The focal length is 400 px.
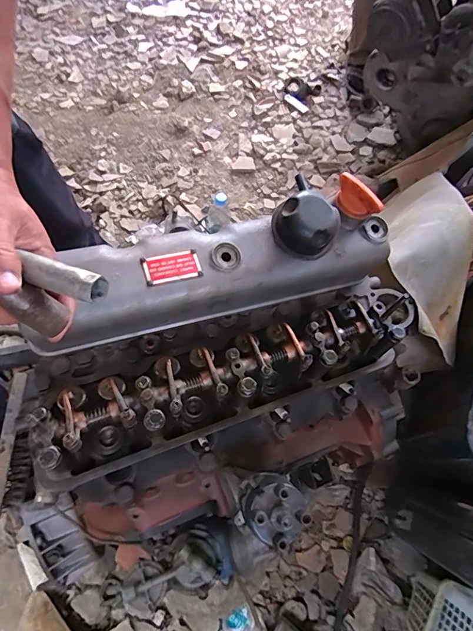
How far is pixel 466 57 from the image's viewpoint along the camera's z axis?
1024 millimetres

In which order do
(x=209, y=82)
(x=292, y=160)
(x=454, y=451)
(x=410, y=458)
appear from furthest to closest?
(x=209, y=82)
(x=292, y=160)
(x=410, y=458)
(x=454, y=451)

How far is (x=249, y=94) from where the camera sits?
1.66 metres

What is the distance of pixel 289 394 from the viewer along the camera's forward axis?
543 mm

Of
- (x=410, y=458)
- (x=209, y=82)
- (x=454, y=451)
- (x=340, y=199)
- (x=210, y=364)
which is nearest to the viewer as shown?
(x=210, y=364)

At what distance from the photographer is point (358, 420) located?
660 mm

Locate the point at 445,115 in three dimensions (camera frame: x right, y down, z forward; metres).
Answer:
(0.657, -0.628, 1.255)

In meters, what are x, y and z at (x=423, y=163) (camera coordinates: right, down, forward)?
(0.593, -0.481, 1.263)

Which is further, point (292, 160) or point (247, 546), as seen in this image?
point (292, 160)

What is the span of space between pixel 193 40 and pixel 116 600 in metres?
2.08

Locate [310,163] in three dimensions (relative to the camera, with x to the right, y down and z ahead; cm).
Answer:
(27.8, -57.2, 150.2)

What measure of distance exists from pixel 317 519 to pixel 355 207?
802 millimetres

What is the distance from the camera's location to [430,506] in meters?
0.80

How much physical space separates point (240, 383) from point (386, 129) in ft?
4.97

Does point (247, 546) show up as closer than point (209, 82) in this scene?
Yes

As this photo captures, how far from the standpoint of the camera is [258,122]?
5.187 feet

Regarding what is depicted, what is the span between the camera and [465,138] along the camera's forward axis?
1.13 m

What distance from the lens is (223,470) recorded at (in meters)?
0.58

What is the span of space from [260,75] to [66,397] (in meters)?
1.73

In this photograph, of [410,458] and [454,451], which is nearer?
[454,451]

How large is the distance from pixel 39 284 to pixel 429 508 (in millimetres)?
837

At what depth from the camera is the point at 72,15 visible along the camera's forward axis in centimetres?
182.2

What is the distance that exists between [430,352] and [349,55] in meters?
1.40
